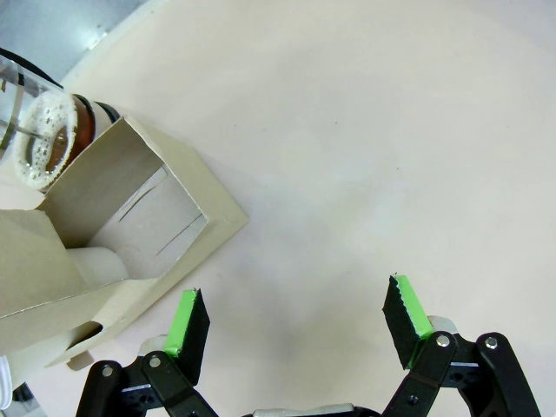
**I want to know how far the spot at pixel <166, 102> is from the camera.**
The spot at pixel <166, 102> sits about 0.261 m away.

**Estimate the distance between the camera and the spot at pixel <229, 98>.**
Maybe 0.252 m.

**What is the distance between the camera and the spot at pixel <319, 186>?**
Its depth is about 0.237 m.

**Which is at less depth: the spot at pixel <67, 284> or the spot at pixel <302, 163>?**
the spot at pixel <67, 284>

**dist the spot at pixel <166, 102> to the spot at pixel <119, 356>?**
The distance is about 0.243 m.

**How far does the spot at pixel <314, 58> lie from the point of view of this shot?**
That's 0.243 m.

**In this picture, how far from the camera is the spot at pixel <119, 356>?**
Around 0.255 m.

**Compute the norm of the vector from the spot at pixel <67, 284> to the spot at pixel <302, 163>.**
About 0.184 m.

